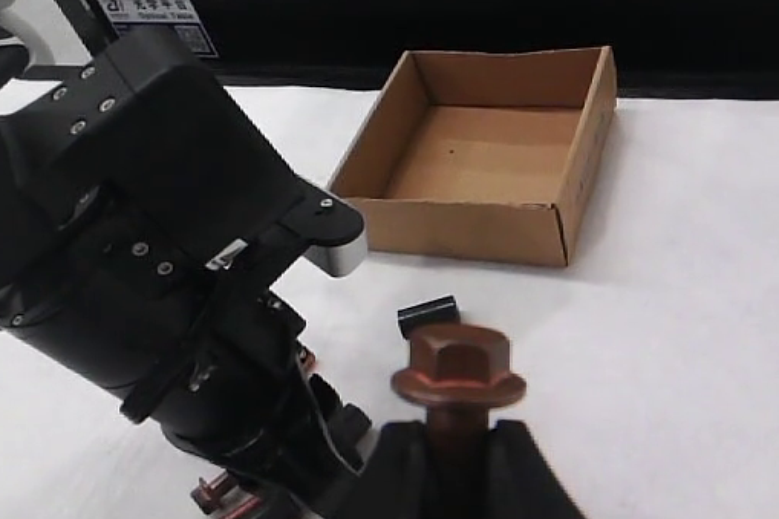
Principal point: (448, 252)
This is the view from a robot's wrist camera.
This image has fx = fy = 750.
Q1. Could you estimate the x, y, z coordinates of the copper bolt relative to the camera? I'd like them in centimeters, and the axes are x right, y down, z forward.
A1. [0.1, 1.8, 10.6]

